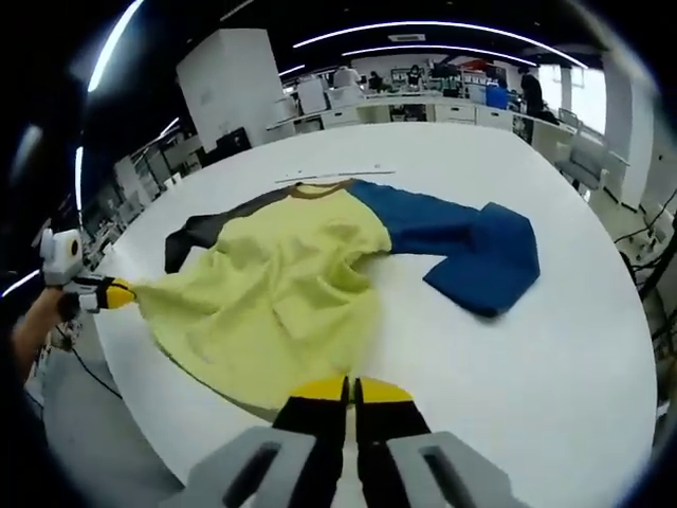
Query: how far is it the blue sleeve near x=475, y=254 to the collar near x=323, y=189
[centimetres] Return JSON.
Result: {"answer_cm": 29.3}
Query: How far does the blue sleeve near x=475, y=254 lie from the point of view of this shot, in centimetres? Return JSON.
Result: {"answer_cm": 21.5}
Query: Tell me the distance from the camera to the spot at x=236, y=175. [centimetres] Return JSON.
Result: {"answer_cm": 69.9}
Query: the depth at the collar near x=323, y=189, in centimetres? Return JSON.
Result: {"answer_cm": 39.5}
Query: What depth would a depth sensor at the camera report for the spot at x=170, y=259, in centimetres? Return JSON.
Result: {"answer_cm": 33.8}
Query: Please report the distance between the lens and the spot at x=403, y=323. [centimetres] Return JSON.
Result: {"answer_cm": 19.0}
